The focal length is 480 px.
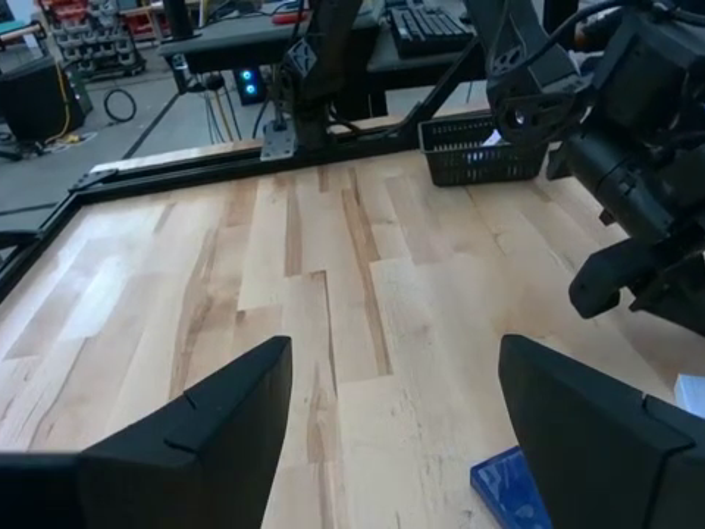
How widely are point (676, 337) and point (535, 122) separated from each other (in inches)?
7.51

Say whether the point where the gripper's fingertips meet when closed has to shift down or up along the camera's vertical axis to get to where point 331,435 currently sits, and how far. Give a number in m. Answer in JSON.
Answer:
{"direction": "down", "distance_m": 0.096}

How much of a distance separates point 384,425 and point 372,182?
386mm

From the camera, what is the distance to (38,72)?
141.41 inches

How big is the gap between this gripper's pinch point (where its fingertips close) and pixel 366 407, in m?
0.240

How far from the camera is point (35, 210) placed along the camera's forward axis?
2.966 metres

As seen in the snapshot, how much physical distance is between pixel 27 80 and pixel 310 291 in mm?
4182

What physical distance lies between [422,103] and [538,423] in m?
0.662

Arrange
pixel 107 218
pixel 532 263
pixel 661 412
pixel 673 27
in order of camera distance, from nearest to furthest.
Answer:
pixel 661 412 → pixel 673 27 → pixel 532 263 → pixel 107 218

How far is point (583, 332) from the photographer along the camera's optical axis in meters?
0.364

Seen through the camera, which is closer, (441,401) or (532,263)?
(441,401)

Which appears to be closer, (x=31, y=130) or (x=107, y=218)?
(x=107, y=218)

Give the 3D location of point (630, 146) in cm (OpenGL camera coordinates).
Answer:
(18.8, 8.0, -31.7)

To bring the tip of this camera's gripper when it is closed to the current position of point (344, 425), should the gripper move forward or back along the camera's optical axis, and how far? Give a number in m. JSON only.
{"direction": "forward", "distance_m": 0.216}

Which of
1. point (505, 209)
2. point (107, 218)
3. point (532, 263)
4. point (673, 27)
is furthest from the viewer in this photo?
point (107, 218)

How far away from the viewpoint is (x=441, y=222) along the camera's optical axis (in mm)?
530

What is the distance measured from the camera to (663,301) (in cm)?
31.3

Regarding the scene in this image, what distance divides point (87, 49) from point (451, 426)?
5.833 metres

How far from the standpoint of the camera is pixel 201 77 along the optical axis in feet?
3.625

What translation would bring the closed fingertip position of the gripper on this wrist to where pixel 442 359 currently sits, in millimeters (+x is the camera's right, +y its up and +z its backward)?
(58, -52, -254)

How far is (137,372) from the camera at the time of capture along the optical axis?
15.67 inches

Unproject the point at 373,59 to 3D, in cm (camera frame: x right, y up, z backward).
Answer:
(4.3, 41.1, -95.5)

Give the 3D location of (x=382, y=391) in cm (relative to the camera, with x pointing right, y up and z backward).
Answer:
(2.2, -9.2, -34.5)

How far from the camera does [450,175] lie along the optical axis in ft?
1.930

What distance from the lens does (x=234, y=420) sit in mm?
68

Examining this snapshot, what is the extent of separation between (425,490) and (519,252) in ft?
0.860

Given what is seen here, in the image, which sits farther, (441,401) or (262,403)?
(441,401)
